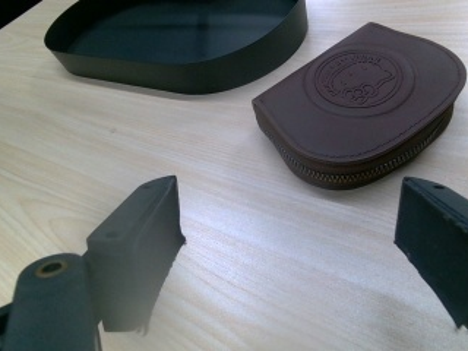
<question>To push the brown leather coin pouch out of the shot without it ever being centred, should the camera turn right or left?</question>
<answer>Left.</answer>
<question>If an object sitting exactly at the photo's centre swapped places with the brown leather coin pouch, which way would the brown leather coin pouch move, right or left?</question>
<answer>Left.</answer>
